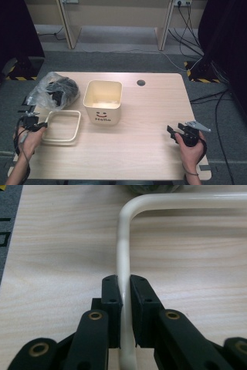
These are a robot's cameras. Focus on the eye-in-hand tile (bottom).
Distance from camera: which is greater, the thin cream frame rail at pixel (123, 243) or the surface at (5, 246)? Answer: surface at (5, 246)
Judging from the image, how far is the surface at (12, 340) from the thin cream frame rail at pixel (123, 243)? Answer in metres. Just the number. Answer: 0.105
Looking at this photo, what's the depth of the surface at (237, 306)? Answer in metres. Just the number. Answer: 0.139
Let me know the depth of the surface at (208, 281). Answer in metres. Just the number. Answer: 0.145
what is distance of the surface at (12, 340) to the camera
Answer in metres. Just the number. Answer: 0.111
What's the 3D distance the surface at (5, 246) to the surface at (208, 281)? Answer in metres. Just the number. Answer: 1.005
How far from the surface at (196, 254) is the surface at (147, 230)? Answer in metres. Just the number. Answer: 0.049
